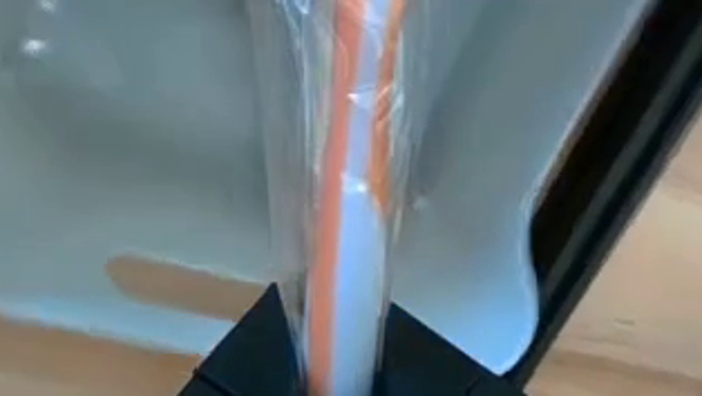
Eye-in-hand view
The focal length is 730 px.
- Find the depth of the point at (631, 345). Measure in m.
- 0.311 m
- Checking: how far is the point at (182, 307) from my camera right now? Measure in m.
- 0.239 m
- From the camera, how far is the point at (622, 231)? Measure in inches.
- 10.1 in
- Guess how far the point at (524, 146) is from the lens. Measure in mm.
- 194 mm
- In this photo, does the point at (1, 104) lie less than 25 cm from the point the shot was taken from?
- yes
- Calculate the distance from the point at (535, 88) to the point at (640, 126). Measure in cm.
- 6.4 cm
